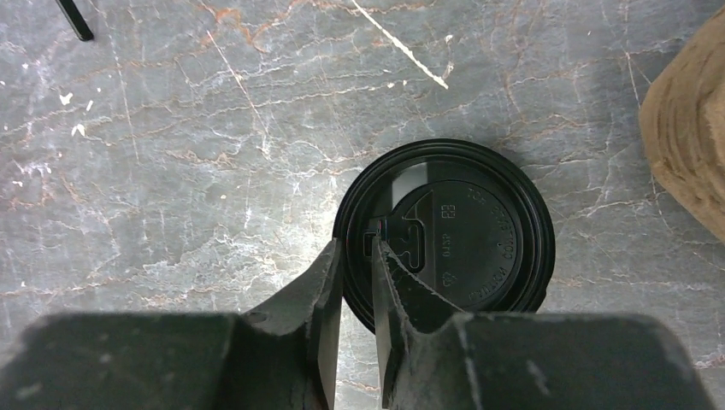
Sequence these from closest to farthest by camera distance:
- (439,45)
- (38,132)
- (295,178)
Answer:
1. (439,45)
2. (295,178)
3. (38,132)

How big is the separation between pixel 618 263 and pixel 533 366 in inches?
6.33

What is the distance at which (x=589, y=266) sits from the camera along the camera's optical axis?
162 millimetres

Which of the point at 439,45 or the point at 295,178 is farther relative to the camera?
the point at 295,178

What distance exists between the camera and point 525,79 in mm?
166

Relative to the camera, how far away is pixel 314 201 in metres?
0.200

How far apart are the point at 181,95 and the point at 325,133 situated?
9.8 centimetres

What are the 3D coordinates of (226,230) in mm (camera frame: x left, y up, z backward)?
(79, -14, -217)

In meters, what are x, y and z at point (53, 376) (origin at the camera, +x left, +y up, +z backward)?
(0.026, -0.014, -0.030)

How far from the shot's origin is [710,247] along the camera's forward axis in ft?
0.488

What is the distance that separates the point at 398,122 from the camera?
18.4cm

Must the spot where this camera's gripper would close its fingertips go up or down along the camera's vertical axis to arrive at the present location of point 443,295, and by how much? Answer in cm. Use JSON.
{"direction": "down", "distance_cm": 2.3}

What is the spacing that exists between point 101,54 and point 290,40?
0.454 ft

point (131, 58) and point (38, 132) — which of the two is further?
point (38, 132)

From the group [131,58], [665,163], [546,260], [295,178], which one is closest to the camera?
[665,163]

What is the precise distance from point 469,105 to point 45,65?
0.288 meters

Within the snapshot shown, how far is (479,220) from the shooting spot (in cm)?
16.0

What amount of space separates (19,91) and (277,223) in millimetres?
227

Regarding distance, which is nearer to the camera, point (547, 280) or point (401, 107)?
point (547, 280)

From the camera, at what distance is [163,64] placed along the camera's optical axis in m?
0.225

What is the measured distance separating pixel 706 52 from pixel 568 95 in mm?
68

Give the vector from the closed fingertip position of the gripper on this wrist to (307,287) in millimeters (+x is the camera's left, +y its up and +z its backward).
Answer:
(12, -4, 55)

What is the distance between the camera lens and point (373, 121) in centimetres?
18.8

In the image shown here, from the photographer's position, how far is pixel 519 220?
155 millimetres

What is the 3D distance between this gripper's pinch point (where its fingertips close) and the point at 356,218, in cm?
1.7

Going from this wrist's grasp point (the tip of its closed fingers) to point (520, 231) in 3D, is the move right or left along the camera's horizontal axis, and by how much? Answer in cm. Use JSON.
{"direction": "right", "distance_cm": 6.9}

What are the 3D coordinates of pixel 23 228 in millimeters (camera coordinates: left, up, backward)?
(248, -16, -269)
